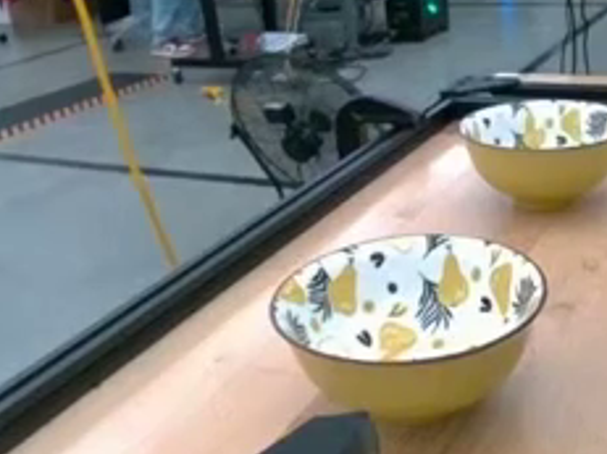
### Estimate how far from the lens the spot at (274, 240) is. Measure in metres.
0.59

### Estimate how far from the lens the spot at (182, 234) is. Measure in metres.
2.85

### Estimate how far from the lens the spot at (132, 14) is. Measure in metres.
5.78

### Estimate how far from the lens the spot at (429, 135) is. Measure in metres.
0.75

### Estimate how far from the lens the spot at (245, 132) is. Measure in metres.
2.68

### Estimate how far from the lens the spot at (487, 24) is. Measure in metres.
5.01

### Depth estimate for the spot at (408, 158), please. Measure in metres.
0.71

